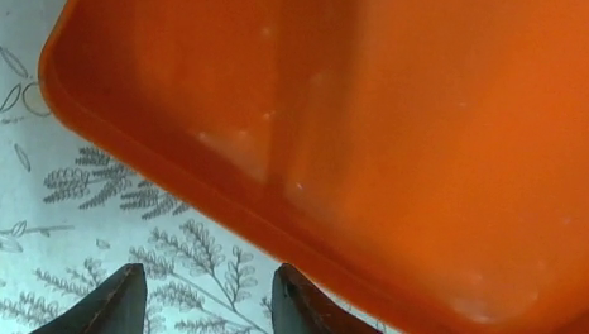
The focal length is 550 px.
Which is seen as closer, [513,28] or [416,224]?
[513,28]

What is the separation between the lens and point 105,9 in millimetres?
131

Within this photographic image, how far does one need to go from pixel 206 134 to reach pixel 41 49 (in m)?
0.048

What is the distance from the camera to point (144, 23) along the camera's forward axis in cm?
13.4

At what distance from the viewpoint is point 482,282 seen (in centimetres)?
19.7

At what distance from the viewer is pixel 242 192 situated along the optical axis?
0.161m

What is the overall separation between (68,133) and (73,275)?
0.162 ft

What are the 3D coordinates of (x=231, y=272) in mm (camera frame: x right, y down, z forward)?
(-21, 34, 175)

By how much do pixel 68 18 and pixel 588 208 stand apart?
166 millimetres

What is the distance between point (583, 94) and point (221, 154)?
10.3cm

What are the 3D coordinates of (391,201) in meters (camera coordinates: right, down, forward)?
(0.029, 0.011, 0.173)

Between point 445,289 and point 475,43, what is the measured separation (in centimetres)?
8.5

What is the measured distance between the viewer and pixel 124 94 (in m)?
0.141

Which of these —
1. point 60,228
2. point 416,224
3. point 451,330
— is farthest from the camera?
point 451,330

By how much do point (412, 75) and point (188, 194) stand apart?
69 mm

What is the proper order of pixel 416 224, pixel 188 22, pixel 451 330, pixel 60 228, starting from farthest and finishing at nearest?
pixel 451 330 > pixel 416 224 > pixel 60 228 > pixel 188 22

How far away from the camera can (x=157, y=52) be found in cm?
13.8

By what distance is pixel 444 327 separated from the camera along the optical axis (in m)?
0.202

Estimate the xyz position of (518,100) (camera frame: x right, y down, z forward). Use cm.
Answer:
(6.1, -1.8, 16.5)

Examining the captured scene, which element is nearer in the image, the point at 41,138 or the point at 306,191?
the point at 41,138

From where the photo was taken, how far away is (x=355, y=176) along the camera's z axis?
0.546ft

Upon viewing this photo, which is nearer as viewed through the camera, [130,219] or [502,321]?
[130,219]

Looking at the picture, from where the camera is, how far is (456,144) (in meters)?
0.168
